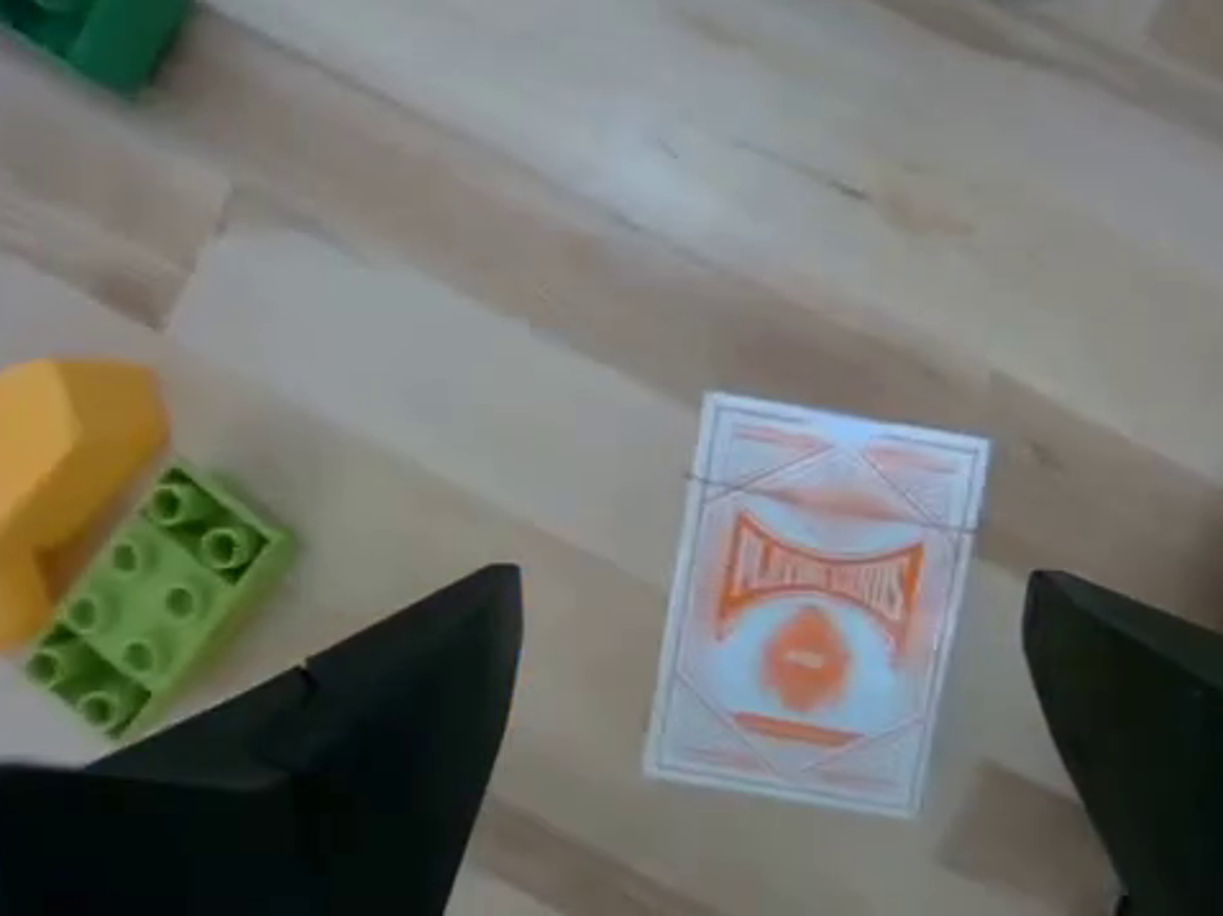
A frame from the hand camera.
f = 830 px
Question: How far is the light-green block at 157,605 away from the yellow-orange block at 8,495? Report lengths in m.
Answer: 0.038

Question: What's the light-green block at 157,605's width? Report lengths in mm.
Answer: 34

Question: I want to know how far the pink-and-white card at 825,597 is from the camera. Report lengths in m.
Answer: 0.207

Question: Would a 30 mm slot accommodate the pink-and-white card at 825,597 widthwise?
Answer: no

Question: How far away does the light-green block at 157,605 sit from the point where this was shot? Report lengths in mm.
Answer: 191

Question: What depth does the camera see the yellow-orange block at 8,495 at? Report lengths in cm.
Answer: 18.1

